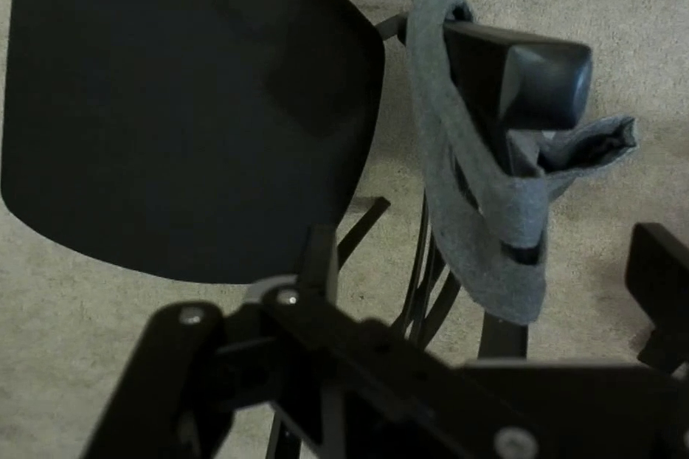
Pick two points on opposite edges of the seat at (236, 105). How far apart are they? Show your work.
True size ≈ 43.4 cm
Edge pixels: (5, 90), (376, 115)
Size in the image = √((376 - 5)² + (115 - 90)²) = 372 px
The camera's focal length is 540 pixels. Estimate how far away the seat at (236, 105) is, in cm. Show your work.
Distance = focal length × true size / size in the image = 540 × 43.4 / 372 = 63.0 cm
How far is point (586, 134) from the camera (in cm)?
41.0
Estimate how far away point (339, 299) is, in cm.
122.6
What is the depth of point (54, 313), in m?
1.357
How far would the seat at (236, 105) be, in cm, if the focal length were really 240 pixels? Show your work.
Distance = focal length × true size / size in the image = 240 × 43.4 / 372 = 28.0 cm
